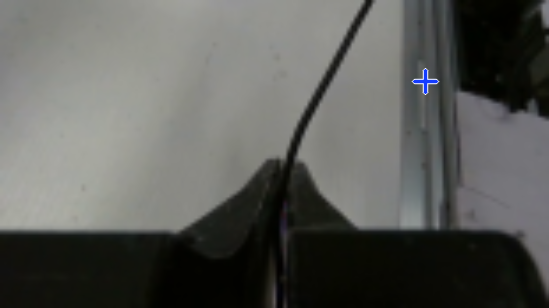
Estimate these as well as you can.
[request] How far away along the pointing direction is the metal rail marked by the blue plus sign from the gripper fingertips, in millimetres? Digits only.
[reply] 165
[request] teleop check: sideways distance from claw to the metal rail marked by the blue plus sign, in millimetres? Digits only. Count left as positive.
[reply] -113
